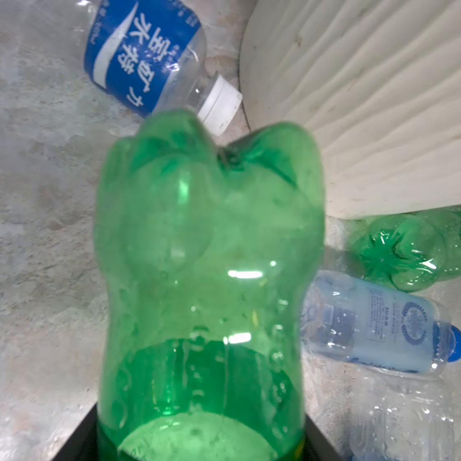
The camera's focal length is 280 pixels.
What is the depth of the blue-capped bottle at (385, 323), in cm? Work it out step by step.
Physical size ≈ 5.2 cm
Opposite edges: (373, 366), (395, 290)
Apparent size = √((395 - 373)² + (366 - 290)²) = 79 px
Depth = focal length · physical size / apparent size = 280 · 5.2 / 79 = 18.4 cm
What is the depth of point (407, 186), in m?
0.170
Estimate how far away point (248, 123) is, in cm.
23.2
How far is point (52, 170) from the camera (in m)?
0.182
